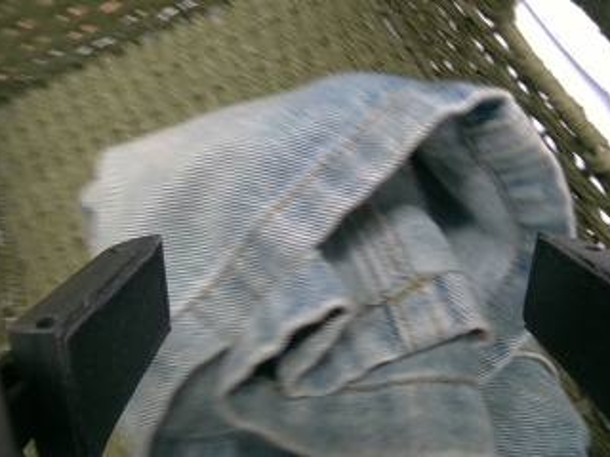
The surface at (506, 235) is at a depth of 5.5 inches.
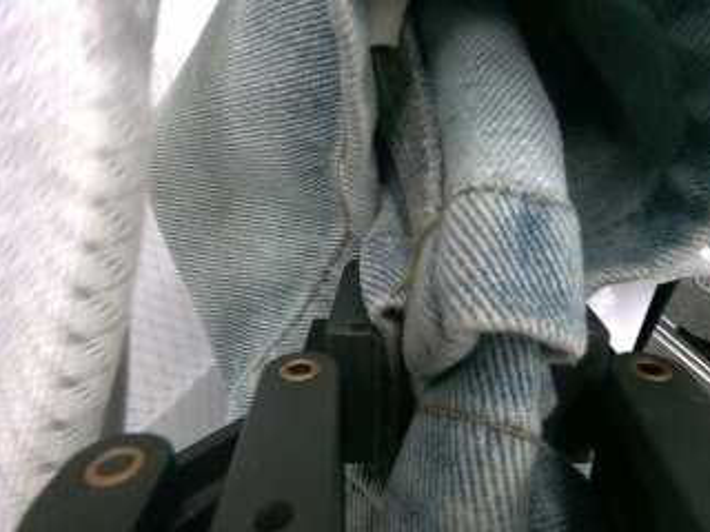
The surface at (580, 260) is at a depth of 2.5 inches.
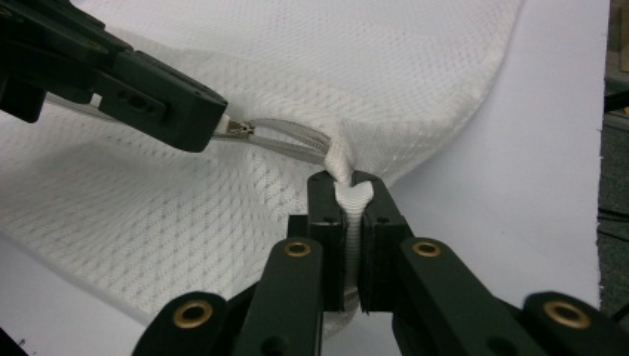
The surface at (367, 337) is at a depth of 5.0 inches.
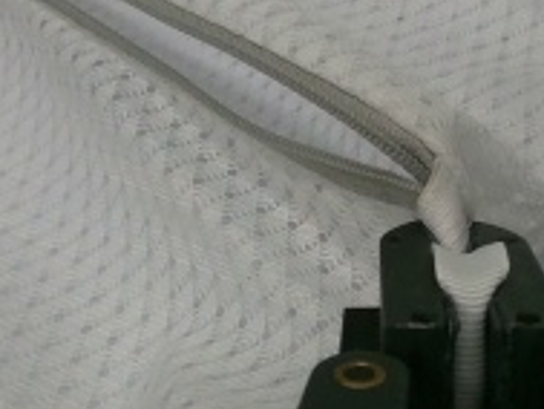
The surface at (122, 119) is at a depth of 6.0 inches.
